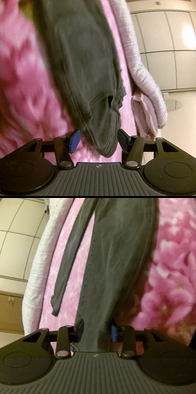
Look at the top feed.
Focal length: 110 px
<question>Is pixel (137, 161) nearer the camera than the striped grey quilt at pixel (144, 72), or is it the reverse?</question>
<answer>pixel (137, 161)</answer>
<question>I need the actual distance from the striped grey quilt at pixel (144, 72) to pixel (137, 161), not the on-screen one. Report lengths in cm. Digits only.</question>
<answer>94.8</answer>
<question>Looking at this photo, what's the depth of pixel (97, 184), in cm? Digits only.</question>
<answer>4.1</answer>
<question>From the viewpoint of this shot, is pixel (161, 30) under 320cm away?</question>
<answer>Yes</answer>
<question>Could you estimate how far pixel (55, 81) is from the camera, in cm? Digits only.</question>
<answer>14.2</answer>
